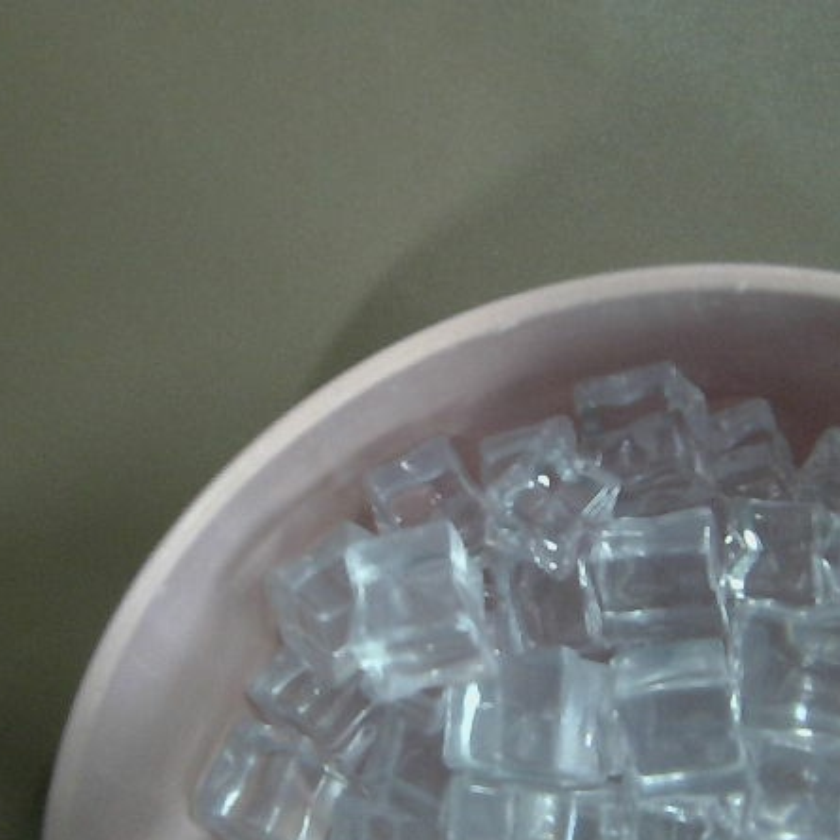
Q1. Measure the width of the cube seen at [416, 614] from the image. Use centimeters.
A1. 2.4

